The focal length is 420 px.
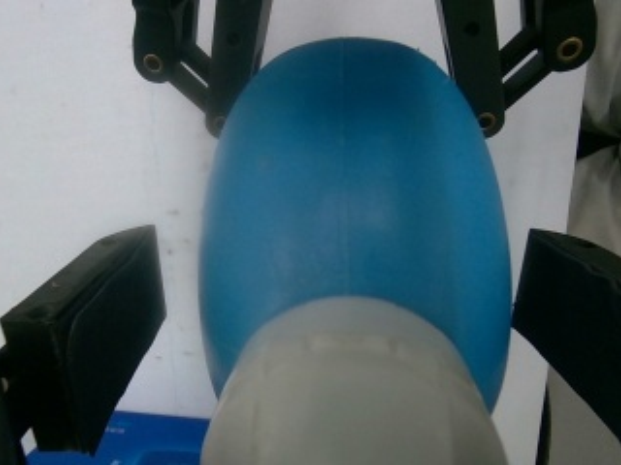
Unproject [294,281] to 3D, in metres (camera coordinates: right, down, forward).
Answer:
(-0.003, 0.008, 0.069)

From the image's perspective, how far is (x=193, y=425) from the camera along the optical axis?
1.134ft

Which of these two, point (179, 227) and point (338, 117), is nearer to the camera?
point (338, 117)

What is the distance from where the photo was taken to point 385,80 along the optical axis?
74 millimetres

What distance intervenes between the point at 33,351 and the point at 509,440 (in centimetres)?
37.1

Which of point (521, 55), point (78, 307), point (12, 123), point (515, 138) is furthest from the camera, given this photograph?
point (12, 123)

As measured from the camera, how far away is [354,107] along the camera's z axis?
0.07 metres

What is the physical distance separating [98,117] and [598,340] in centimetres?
33.6

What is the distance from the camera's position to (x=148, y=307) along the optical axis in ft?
0.30

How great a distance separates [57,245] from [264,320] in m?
0.33

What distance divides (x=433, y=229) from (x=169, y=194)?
28.2 cm

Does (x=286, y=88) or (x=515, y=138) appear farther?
(x=515, y=138)

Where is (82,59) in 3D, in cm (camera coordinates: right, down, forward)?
(-16.9, -12.9, 30.5)

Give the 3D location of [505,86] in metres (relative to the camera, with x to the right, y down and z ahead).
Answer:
(0.042, -0.032, 0.092)

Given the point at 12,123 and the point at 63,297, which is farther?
the point at 12,123

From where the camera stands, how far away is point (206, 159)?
12.29 inches

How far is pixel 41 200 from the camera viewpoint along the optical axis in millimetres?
330

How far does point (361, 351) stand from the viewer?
0.06m

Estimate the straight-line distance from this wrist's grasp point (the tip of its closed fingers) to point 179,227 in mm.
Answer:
237

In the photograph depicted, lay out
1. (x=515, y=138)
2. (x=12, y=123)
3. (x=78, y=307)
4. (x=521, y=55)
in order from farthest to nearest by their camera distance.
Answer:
1. (x=12, y=123)
2. (x=515, y=138)
3. (x=521, y=55)
4. (x=78, y=307)

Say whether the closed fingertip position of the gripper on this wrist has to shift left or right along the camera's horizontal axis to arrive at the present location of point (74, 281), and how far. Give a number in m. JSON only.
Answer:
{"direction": "left", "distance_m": 0.047}

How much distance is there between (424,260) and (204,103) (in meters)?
0.08

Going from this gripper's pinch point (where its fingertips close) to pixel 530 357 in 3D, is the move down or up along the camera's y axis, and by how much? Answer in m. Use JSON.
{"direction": "down", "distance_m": 0.087}

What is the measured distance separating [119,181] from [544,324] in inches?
12.22

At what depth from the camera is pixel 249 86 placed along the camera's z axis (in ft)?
0.26

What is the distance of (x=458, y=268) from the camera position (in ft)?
0.24

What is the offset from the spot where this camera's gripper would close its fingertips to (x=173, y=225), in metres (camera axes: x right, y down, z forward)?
(-0.113, -0.013, 0.211)
